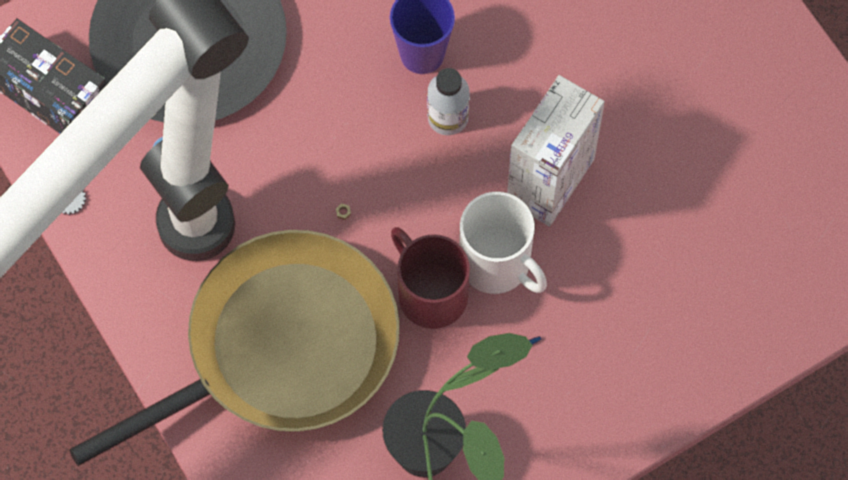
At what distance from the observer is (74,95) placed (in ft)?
9.156

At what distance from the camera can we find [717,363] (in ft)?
9.052

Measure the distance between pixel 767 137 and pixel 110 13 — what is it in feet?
2.629

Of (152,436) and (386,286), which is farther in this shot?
(152,436)

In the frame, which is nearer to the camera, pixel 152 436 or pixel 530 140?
pixel 530 140

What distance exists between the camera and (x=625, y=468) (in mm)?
2717

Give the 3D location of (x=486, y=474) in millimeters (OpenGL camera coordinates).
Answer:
(64, -239, -2452)

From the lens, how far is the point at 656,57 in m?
2.890

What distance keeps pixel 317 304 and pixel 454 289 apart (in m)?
0.160

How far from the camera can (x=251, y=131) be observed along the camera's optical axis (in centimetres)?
285.7

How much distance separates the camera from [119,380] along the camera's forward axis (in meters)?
3.587

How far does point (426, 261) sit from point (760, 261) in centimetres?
39.0

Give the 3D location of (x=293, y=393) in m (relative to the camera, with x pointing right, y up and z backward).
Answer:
(-0.149, -0.175, -2.743)

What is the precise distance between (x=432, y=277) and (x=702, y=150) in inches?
14.12

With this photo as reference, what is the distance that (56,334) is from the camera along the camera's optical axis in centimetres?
361.1

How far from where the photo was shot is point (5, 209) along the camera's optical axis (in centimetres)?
232.4

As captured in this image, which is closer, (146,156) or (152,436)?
(146,156)
